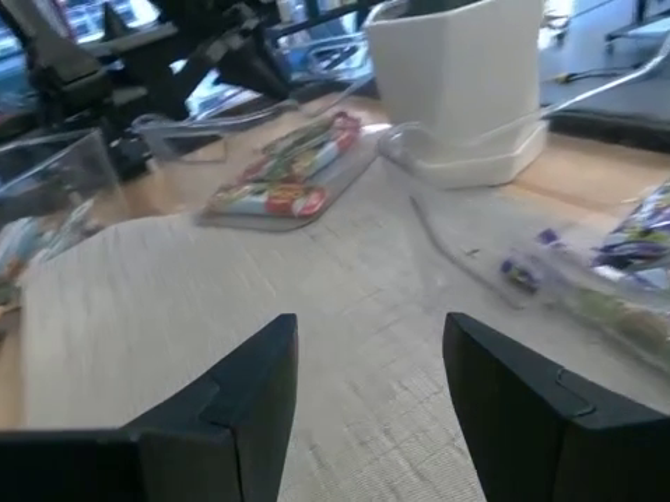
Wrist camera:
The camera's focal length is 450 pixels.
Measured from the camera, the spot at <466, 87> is 12.9 inches away.
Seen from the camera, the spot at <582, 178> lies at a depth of 13.7 inches.
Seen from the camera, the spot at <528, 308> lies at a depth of 10.0 inches.
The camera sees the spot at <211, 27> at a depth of 18.2 inches.
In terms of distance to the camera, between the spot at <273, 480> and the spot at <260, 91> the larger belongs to the spot at <260, 91>.
